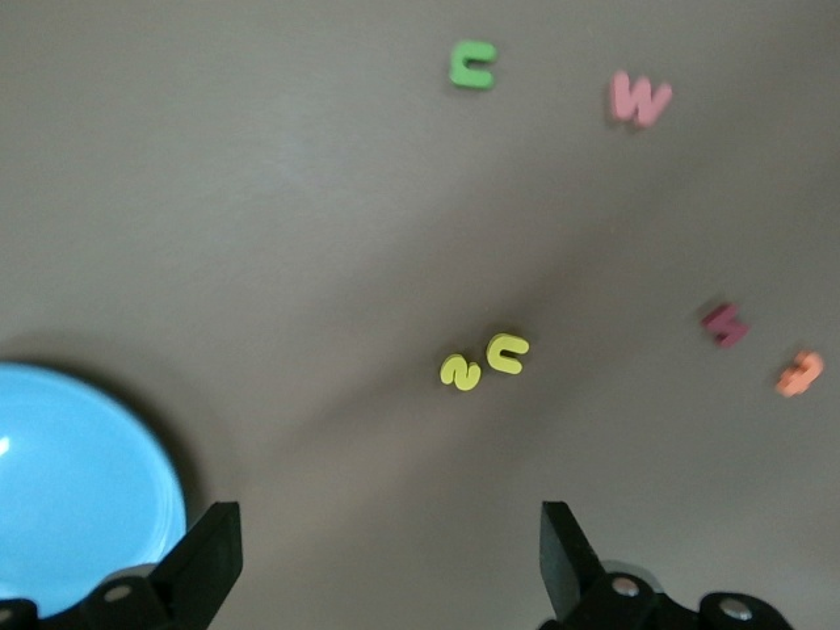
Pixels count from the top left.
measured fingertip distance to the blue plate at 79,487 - 27.2 cm
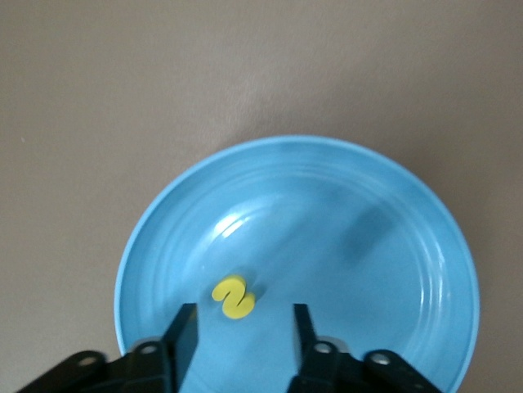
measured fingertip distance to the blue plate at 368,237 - 8.3 cm
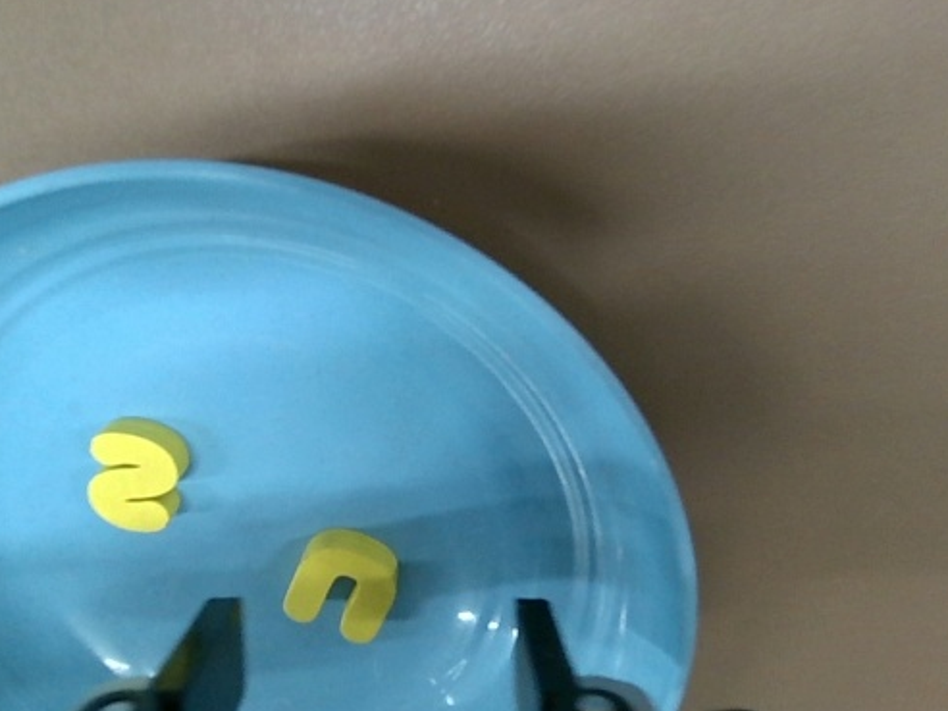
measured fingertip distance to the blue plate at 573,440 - 6.2 cm
